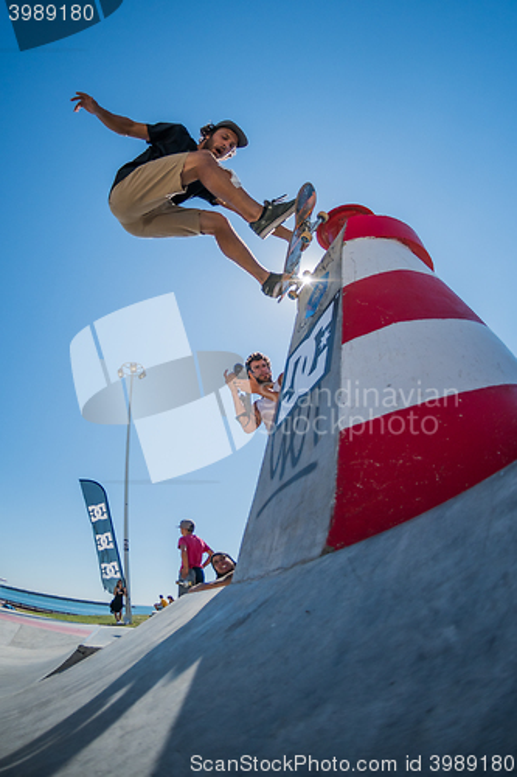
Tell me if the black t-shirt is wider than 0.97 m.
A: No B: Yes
A
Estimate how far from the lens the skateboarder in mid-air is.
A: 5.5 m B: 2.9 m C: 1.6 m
B
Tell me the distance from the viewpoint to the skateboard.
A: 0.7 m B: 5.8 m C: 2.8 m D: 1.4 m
C
